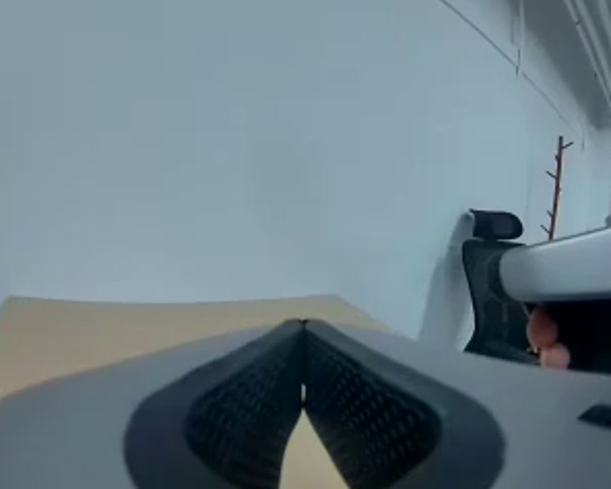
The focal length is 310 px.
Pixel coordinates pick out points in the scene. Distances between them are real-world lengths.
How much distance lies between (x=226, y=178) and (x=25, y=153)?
0.499 metres

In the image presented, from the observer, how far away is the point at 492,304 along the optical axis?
1341mm

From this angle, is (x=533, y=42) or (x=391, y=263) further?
(x=533, y=42)

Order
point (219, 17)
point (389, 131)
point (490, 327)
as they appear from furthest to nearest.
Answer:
point (490, 327) → point (389, 131) → point (219, 17)

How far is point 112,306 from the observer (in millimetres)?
719

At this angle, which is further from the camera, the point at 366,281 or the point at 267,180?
the point at 366,281

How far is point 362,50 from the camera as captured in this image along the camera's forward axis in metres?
0.935

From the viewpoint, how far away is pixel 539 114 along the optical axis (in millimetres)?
1928

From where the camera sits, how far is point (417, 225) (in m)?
1.312

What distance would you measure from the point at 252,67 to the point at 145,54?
0.293 metres

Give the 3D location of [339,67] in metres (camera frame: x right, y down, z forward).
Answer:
(0.116, -0.575, 0.904)

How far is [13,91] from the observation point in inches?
18.68

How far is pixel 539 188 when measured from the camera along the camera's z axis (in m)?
2.140

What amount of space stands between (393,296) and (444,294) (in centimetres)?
42.5

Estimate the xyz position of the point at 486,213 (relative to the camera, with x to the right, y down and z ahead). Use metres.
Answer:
(0.909, -0.125, 1.454)

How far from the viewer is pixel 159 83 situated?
2.130 ft

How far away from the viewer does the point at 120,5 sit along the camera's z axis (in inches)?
20.91

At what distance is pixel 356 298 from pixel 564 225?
9.836ft

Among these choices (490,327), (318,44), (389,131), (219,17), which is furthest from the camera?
(490,327)

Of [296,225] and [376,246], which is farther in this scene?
[376,246]

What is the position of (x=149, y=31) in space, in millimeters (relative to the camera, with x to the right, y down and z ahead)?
(-388, -502, 592)

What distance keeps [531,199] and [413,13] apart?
1.755 metres

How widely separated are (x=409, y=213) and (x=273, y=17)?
912 millimetres
